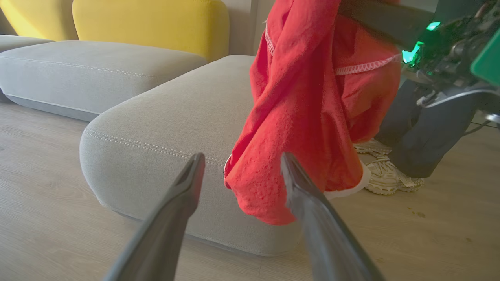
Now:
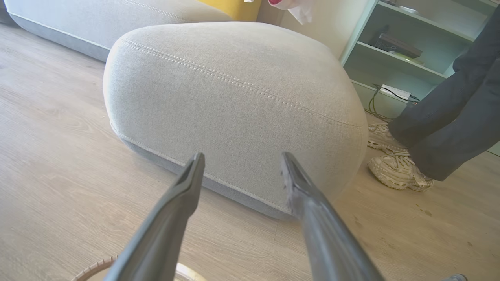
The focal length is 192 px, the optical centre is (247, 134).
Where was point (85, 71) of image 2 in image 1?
[77, 136]
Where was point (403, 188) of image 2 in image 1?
[393, 192]
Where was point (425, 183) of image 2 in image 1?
[414, 183]
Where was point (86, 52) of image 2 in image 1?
[76, 117]
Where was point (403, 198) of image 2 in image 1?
[393, 203]
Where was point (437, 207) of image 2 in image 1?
[431, 205]
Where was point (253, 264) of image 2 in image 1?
out of view
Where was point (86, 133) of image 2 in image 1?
[81, 200]
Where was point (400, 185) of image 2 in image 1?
[389, 190]
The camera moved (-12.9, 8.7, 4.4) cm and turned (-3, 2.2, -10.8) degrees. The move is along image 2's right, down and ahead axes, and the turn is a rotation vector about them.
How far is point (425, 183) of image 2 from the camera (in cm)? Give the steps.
Same point in image 1: (414, 183)
Lens distortion: too large to triangulate
Depth ≈ 79.6 cm
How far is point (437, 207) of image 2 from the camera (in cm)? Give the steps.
Same point in image 1: (431, 205)
Lens distortion: too large to triangulate
Depth ≈ 78.4 cm
